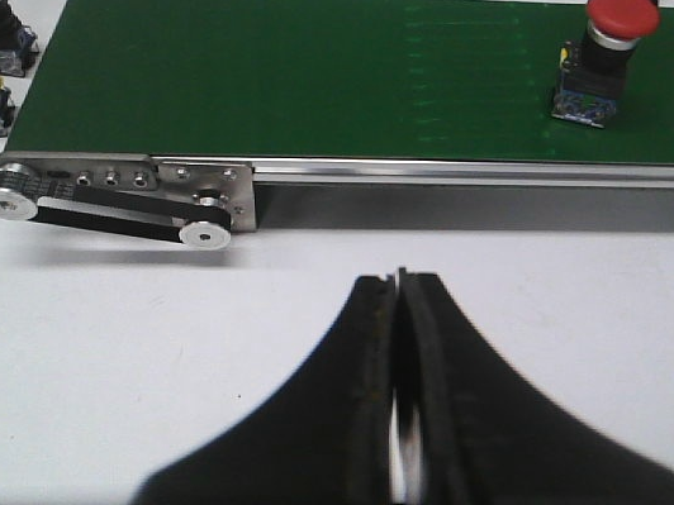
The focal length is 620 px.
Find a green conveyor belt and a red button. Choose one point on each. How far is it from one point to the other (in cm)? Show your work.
Green conveyor belt: at (155, 68), depth ≈ 37.3 cm
Red button: at (618, 12), depth ≈ 34.5 cm
Difference across the image ≈ 26.8 cm
Depth difference = 37.3 − 34.5 = 2.8 cm
Straight-line distance = √(difference across the image² + depth difference²) = √(26.8² + 2.8²) = 26.9 cm
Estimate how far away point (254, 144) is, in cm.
34.5
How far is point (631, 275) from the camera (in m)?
0.40
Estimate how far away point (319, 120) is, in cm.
36.1
